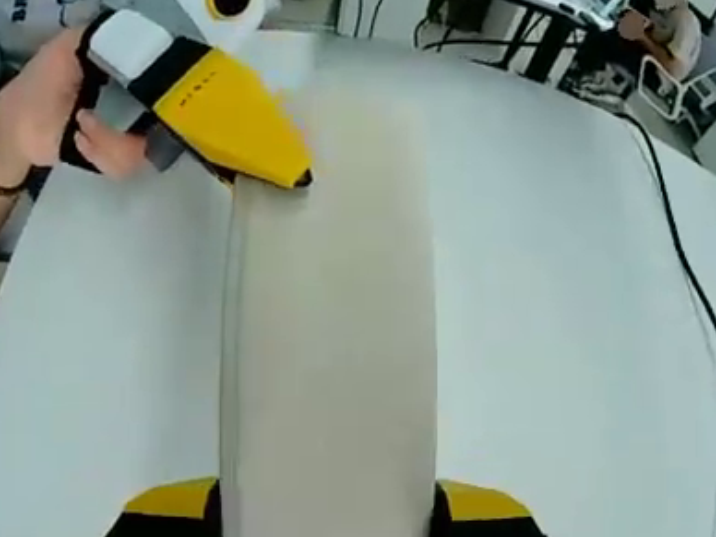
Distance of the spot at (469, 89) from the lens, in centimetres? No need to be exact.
34 centimetres from the camera.

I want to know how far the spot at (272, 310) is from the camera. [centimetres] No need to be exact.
I'd estimate 10 centimetres.

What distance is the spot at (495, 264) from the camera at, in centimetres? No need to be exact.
Maybe 24 centimetres.

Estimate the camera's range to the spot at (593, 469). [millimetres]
Roughly 184 millimetres from the viewpoint.

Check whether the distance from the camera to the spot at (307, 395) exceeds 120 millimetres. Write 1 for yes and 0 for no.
0

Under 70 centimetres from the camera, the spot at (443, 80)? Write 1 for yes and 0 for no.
1

